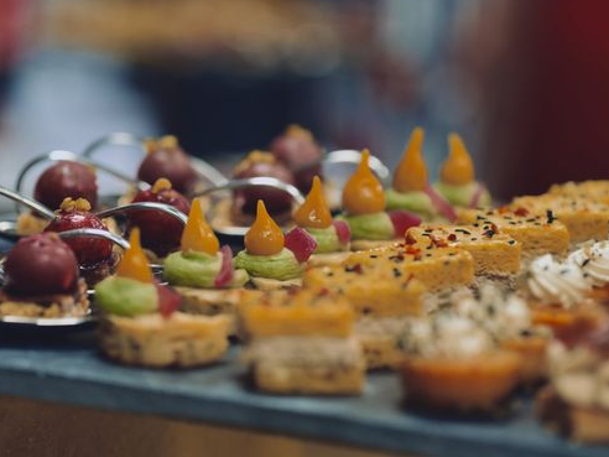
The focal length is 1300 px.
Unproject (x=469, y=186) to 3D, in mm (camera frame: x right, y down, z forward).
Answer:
(395, -101, 3114)

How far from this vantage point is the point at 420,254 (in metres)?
2.29

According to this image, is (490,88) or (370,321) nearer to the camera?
(370,321)

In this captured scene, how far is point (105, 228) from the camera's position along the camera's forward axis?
2.44 m

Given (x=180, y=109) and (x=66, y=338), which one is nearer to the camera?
(x=66, y=338)

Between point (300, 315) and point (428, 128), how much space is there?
14.6ft

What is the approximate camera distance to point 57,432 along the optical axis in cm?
234

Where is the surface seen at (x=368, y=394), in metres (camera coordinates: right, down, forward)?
(0.10, 0.25, 1.96)

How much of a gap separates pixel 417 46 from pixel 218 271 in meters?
4.17

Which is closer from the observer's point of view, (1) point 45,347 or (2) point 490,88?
(1) point 45,347

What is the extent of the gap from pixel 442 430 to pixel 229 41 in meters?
4.18

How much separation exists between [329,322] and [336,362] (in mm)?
61

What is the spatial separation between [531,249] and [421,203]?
422 mm

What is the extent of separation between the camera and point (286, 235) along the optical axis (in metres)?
2.53

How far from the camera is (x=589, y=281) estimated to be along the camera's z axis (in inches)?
89.6

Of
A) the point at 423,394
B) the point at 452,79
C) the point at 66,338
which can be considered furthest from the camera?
the point at 452,79

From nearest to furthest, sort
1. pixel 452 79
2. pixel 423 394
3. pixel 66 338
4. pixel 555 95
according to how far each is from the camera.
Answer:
pixel 423 394 → pixel 66 338 → pixel 555 95 → pixel 452 79

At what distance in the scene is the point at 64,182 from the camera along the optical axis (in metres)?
2.87

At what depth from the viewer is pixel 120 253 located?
2540 millimetres

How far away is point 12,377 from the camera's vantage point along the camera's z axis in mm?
2012

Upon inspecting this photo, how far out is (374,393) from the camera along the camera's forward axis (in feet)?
6.47

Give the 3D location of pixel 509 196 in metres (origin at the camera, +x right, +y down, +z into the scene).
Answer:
(0.85, -0.13, 5.40)

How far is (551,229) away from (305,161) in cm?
98
